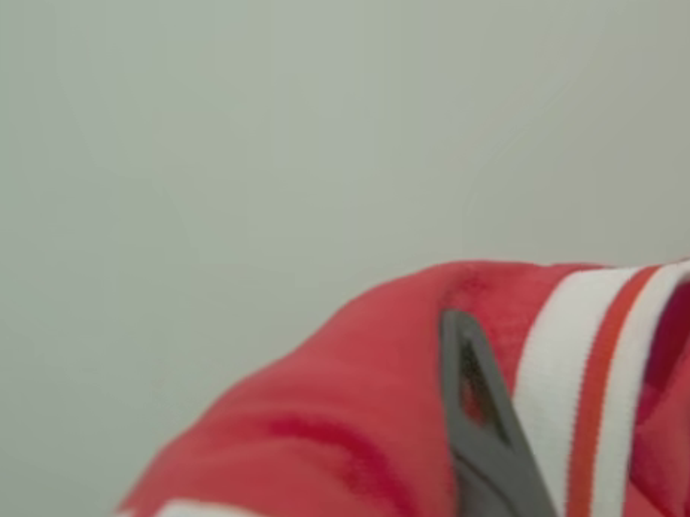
### Tell me the distance from the camera to the point at [602, 102]. (in inches)
It's about 23.7 in away.

### From this vantage point, how far off is the point at [48, 35] (inches)?
Its depth is about 22.0 in.

### Give the depth of the point at [139, 184] relative to the camera. (in inches)
Depth: 22.8 in.

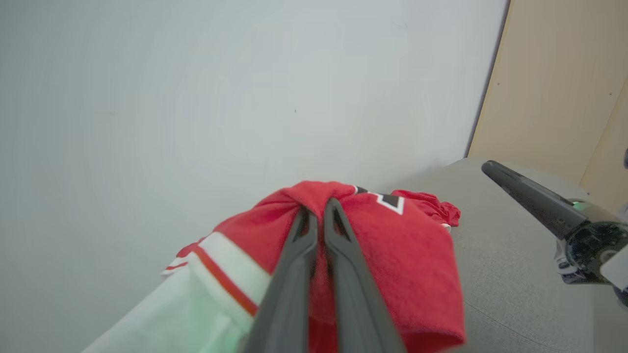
### Tell me the distance from the camera to the point at [252, 183]. (in inches)
It's about 22.8 in away.

### From this vantage point, how far off is the point at [520, 156] (inches)?
Its depth is about 52.1 in.

### Give the depth of the point at [478, 314] relative to the camera. (in inches)
Depth: 16.1 in.

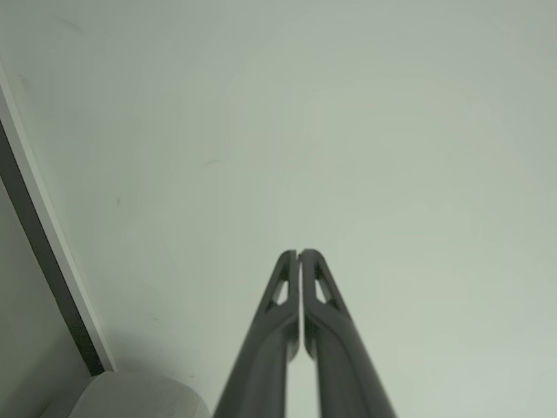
### Tell me the distance from the camera to the point at [300, 88]. (in inches)
It's about 20.0 in away.

### From this vantage point, how far off is the point at [429, 79] (inches)?
Its depth is about 19.4 in.

### Give the depth of the point at [78, 82] relative to the camera. (in inches)
Depth: 20.5 in.

